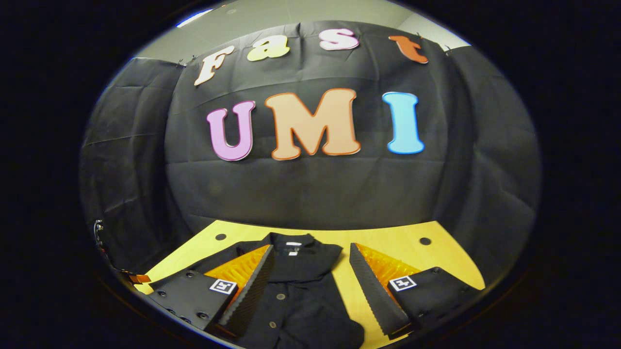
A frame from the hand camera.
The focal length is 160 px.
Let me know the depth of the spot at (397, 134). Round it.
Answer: 0.53 meters
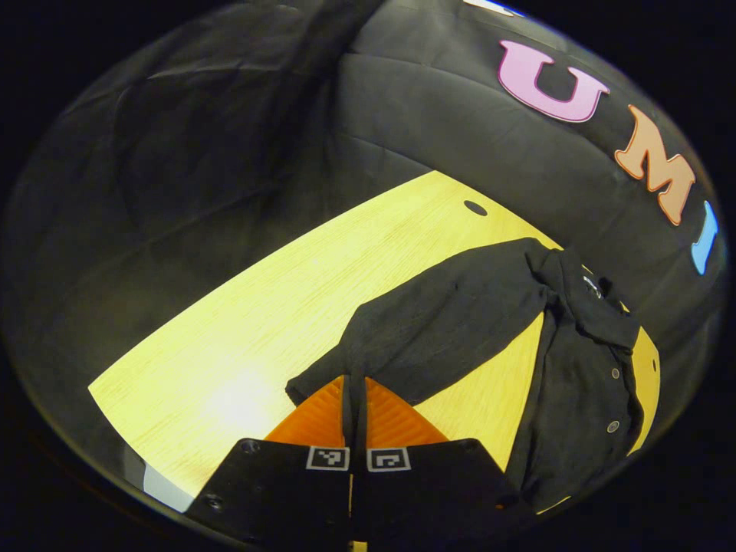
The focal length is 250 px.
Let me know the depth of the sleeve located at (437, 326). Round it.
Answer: 0.20 meters
